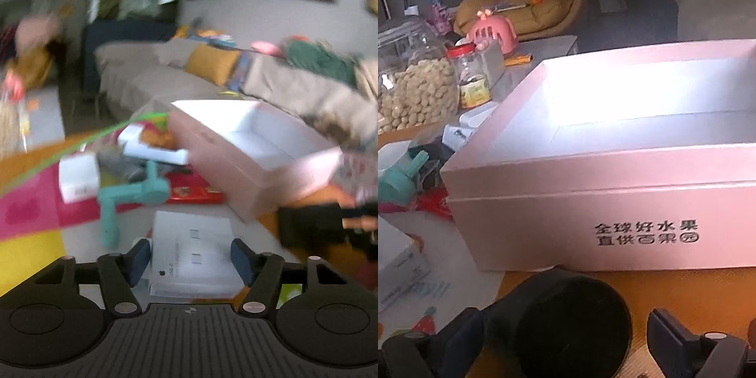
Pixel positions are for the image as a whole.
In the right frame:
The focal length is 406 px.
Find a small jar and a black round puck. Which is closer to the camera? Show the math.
Small jar: pixel (472, 74), depth: about 87.3 cm
Black round puck: pixel (572, 343), depth: about 13.1 cm
Depths: 13.1 < 87.3
Answer: black round puck
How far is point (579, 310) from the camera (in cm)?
13.0
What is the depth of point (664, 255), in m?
0.20
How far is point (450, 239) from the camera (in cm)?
26.8
